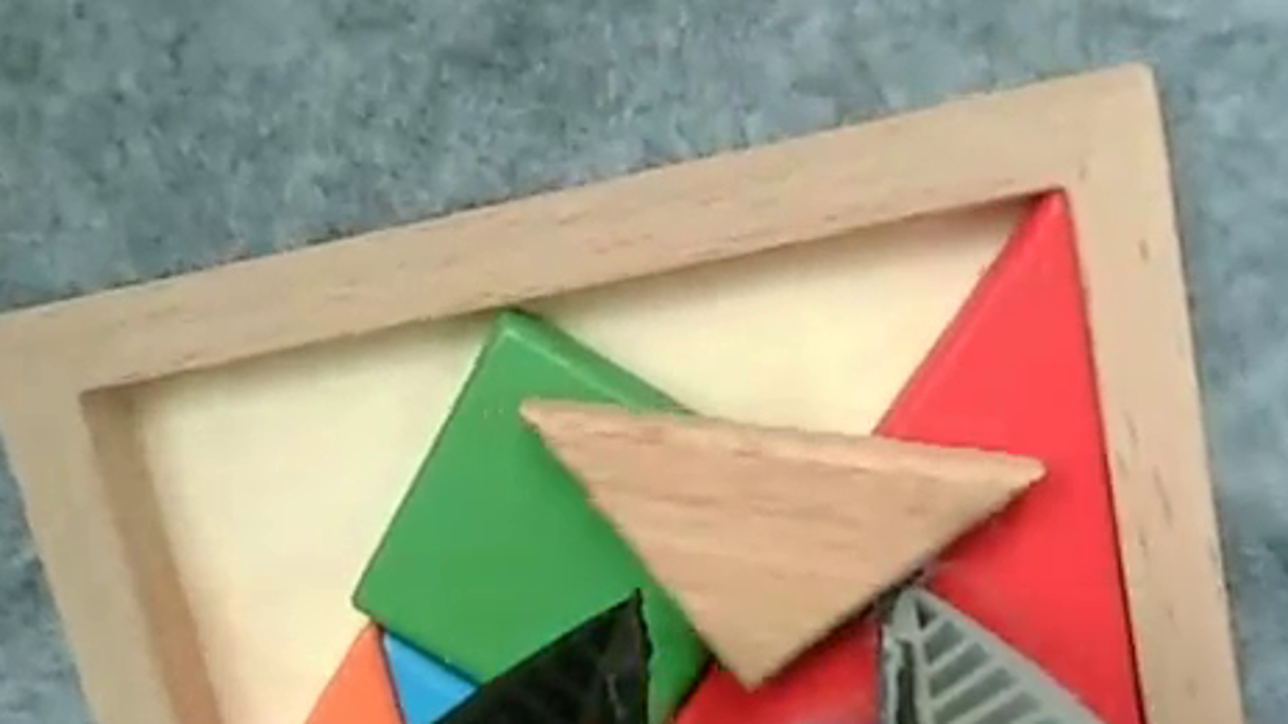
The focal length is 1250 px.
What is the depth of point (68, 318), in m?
0.129
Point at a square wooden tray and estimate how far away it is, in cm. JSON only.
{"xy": [580, 232], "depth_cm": 12.2}
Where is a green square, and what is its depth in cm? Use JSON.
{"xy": [510, 524], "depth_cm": 12.7}
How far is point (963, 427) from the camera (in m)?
0.122
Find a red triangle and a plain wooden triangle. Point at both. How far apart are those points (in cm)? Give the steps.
Red triangle: pixel (1039, 510), depth ≈ 12.3 cm
Plain wooden triangle: pixel (774, 516), depth ≈ 11.5 cm
Difference across the image ≈ 2.6 cm
Depth difference = 12.3 - 11.5 = 0.8 cm
Total distance = √(difference across the image² + depth difference²) = √(2.6² + 0.8²) = 2.7 cm
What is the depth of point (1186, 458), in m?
0.121
